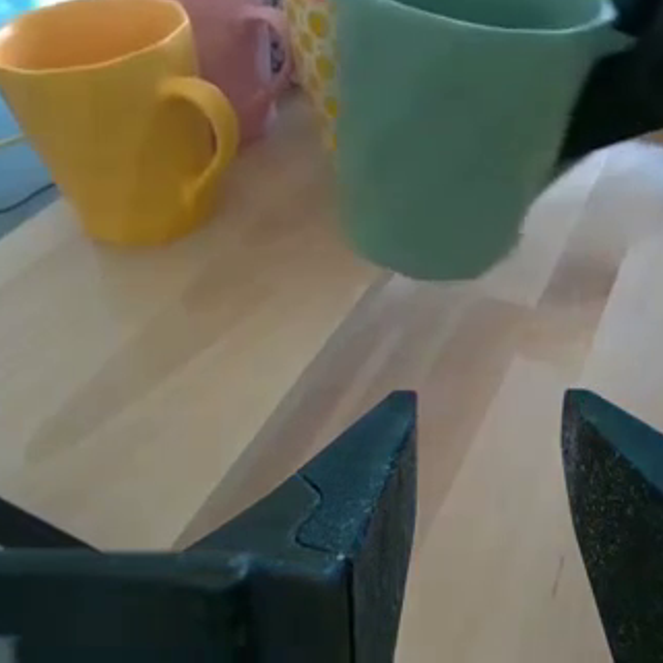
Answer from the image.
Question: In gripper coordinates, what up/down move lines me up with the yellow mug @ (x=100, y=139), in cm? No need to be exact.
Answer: It's 2 cm up.

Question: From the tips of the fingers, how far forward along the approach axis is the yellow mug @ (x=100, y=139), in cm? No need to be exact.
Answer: About 20 cm along the axis.

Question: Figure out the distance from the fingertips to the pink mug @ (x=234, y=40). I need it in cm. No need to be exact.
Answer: approx 32 cm

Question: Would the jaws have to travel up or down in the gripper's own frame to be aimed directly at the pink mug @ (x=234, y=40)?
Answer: You'd move up.

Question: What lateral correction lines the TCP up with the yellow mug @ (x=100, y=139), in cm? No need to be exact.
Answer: About 15 cm to the left, I think.

